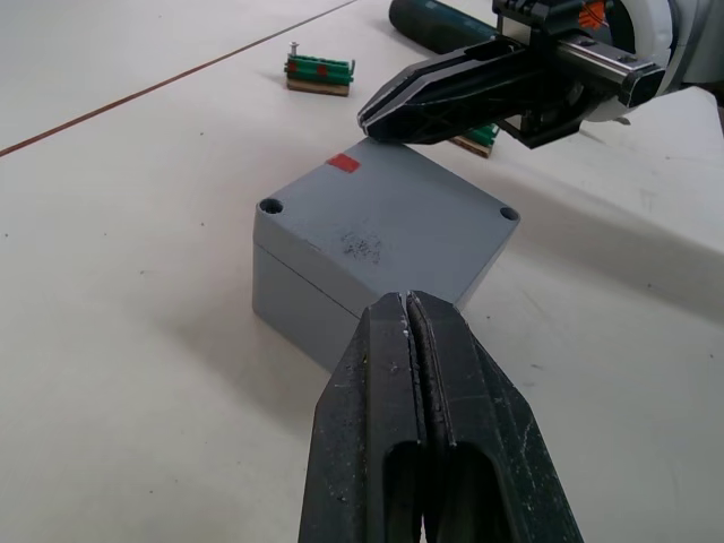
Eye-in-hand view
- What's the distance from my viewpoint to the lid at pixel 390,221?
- The camera is 15.7 centimetres from the lid at pixel 390,221.
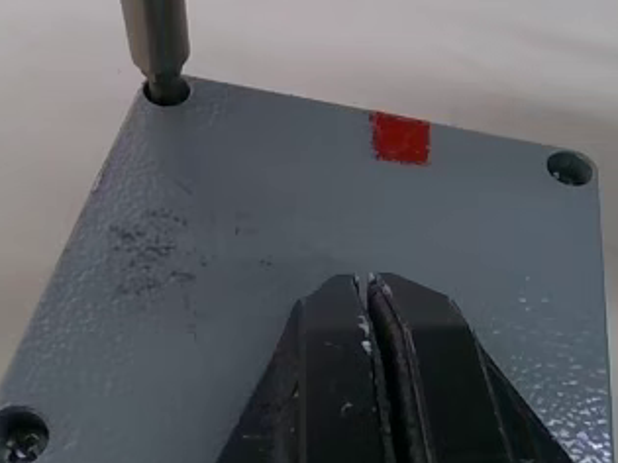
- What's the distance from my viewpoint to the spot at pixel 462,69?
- The camera is 22.5 centimetres from the spot at pixel 462,69.
